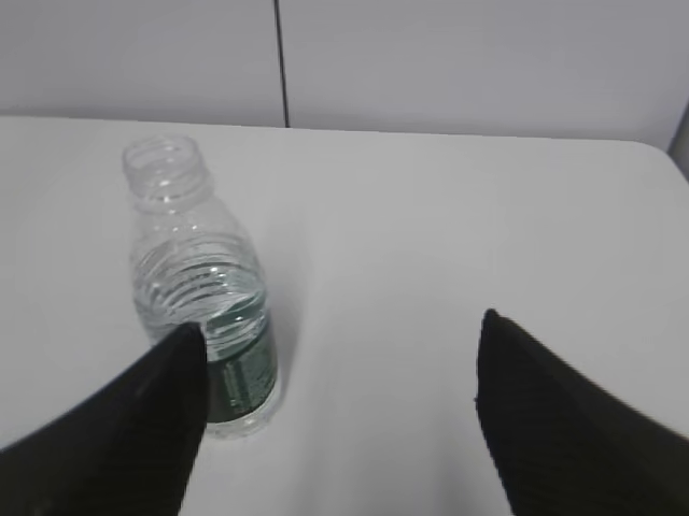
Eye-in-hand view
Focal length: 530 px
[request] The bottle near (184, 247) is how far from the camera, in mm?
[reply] 223 mm.
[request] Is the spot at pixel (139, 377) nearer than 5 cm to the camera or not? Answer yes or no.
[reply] No.
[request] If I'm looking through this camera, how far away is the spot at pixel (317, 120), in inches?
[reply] I'd estimate 22.1 in.
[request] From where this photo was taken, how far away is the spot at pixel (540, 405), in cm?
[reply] It's 9.2 cm away.
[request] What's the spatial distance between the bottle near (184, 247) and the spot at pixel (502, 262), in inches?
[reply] Somewhere around 10.3 in.
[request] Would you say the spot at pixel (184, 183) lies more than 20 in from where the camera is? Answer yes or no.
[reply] No.
